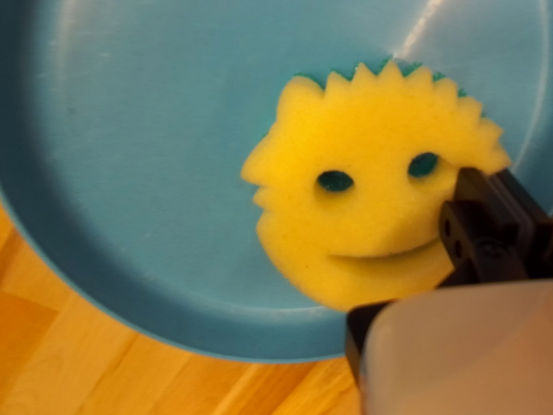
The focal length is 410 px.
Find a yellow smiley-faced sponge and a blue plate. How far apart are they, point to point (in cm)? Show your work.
Yellow smiley-faced sponge: at (360, 155), depth: about 14.9 cm
Blue plate: at (125, 88), depth: about 16.2 cm
Difference in the image plane: about 9.6 cm
Depth difference = 16.2 - 14.9 = 1.3 cm
Distance = sqrt(difference in the image plane^2 + depth difference^2) = sqrt(9.6^2 + 1.3^2) = 9.7 cm
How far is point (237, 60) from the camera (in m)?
0.166
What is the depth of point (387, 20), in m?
0.170
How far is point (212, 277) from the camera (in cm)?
20.6
